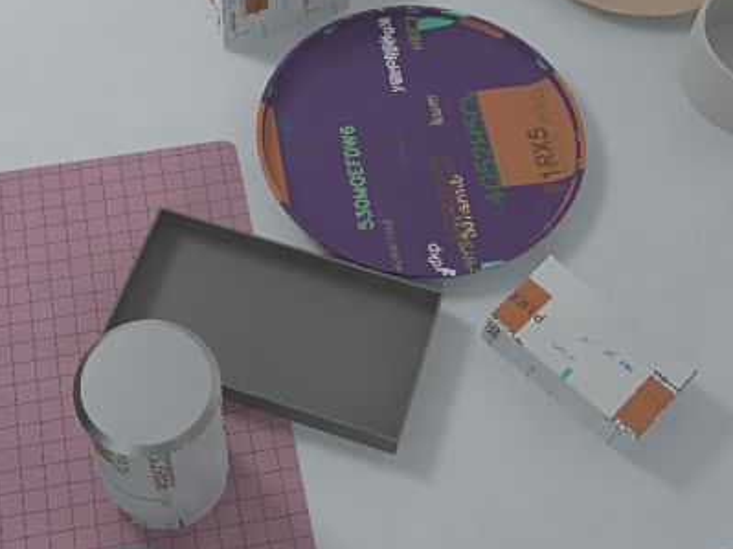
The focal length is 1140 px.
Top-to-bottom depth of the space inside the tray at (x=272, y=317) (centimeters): 1.8
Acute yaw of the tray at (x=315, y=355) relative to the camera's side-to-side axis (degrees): 17
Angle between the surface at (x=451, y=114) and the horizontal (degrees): 0
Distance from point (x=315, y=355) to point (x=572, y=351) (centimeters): 14.0
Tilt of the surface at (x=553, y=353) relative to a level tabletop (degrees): 1
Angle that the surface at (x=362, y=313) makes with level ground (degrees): 0
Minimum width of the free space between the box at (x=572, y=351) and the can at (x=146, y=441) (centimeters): 15.9
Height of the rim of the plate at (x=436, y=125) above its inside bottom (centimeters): 1.1
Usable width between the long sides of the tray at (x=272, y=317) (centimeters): 9.1
